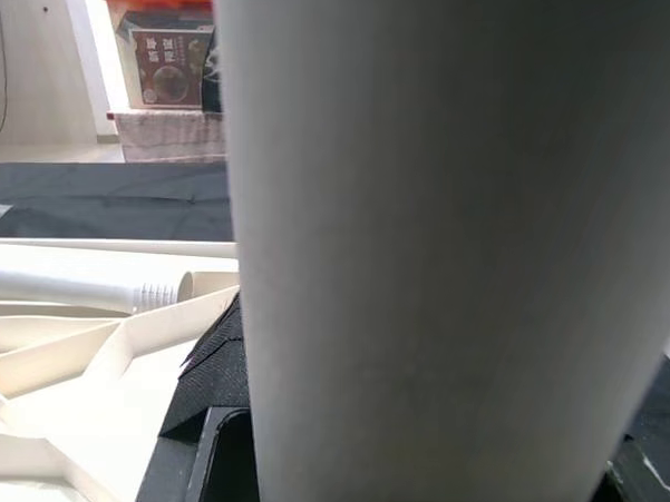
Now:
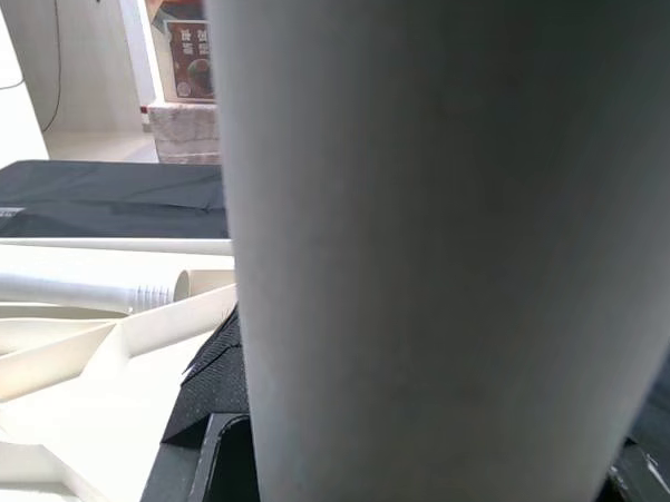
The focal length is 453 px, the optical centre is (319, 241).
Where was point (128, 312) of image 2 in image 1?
[132, 311]
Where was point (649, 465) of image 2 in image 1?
on the gripper
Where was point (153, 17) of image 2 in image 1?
[117, 26]
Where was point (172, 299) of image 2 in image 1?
[175, 300]
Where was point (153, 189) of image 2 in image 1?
[132, 196]
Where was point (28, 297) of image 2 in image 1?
[31, 299]
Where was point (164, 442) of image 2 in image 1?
on the gripper
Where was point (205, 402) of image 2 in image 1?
on the gripper
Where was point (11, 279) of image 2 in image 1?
[13, 283]
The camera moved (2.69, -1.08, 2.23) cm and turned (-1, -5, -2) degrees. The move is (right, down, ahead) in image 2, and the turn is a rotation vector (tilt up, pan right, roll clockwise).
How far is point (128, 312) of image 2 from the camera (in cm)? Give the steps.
Same point in image 1: (132, 311)
Lens distortion: small
With the camera's turn undone = (132, 311) rotated by (1, 5, 2) degrees = (175, 295)
Shift in x = 175 - 128 = 47 px
Pixels from centre = 175 - 319 = -144 px
Depth = (focal length * move right - pixels from centre * move ahead) / shift = (453 * 2.69 - (-144) * 2.23) / 47 = (1218.57 - (-321.12)) / 47 = 1539.69 / 47 = 32.8 cm
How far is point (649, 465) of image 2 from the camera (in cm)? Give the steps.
Same point in image 1: it moves with the camera, so can't triangulate
Depth by eye ~ 6.2 cm
